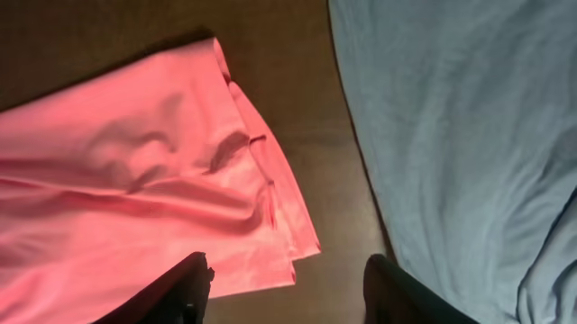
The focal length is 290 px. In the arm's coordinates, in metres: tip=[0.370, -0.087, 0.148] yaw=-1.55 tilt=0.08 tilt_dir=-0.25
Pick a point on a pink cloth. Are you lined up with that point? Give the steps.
Pink cloth: at (147, 179)
Spot straight below the gripper: (283, 137)
Offset right in the image ≈ -0.116 m
Offset up in the image ≈ -0.037 m
Image right, in the arm's axes = (cos(yaw), sin(yaw)) = (cos(-1.55), sin(-1.55)) = (0.021, -1.000)
Image up, in the arm's axes = (-sin(yaw), cos(yaw)) = (1.000, 0.021)
Move = offset right · image right + offset up · image up = -0.116 · (0.021, -1.000) + (-0.037) · (1.000, 0.021) = (-0.039, 0.115) m
Target = tip + move = (0.370, -0.087) + (-0.039, 0.115) = (0.331, 0.028) m
Length of the move = √((-0.039)² + 0.115²) = 0.121 m
Lined up (within 0.02 m)? 0.121 ≥ 0.02, so no
